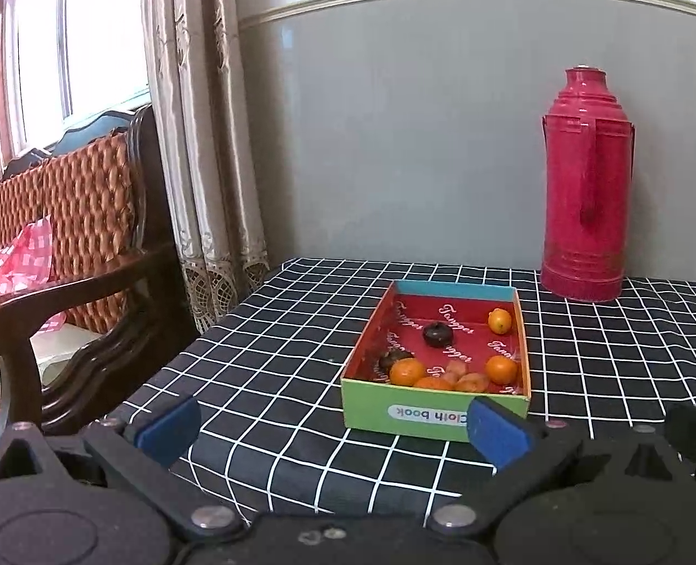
What's the distance to point x=81, y=163 from the camera position (inches)? Reply in plain English.
Its depth is about 33.9 in.
Estimate depth: point x=16, y=330. (Unit: inches) Reply in plain English.
Depth: 19.5 in.
Does point x=60, y=44 lie beyond 30 in of the camera? Answer yes or no.
Yes
